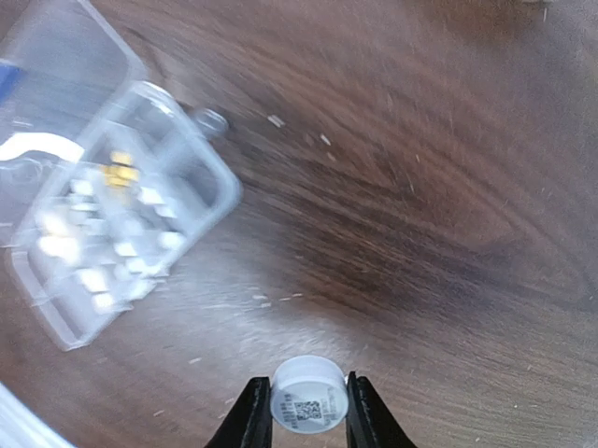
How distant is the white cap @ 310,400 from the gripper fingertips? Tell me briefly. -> Close to 9 millimetres.
